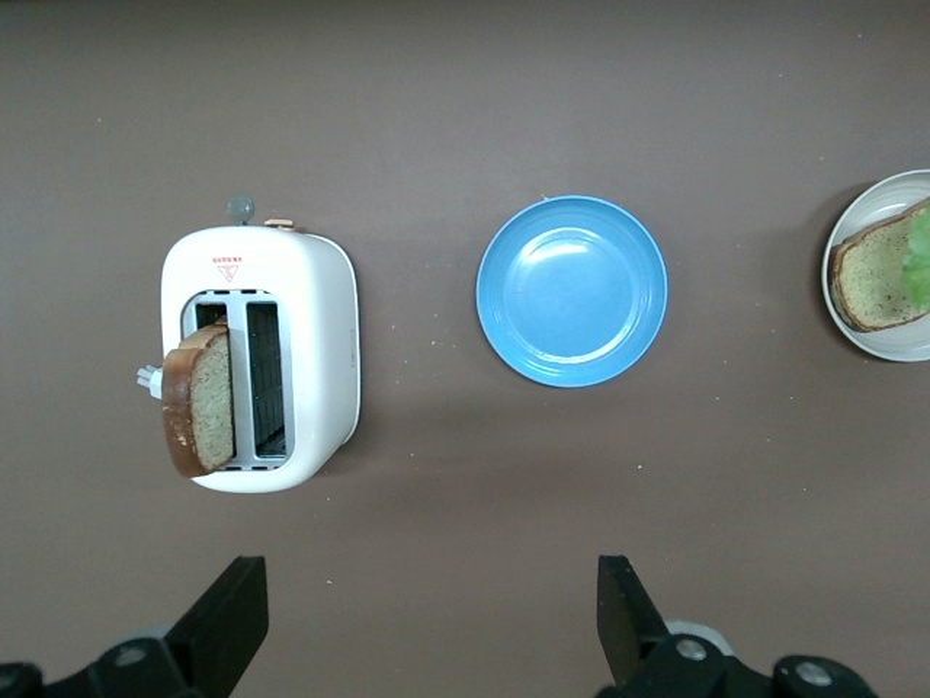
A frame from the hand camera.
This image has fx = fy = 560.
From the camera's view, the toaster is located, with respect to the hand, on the left.
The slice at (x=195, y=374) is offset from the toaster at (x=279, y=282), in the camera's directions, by 4.3 centimeters left, 7.1 centimeters down and 5.1 centimeters back.
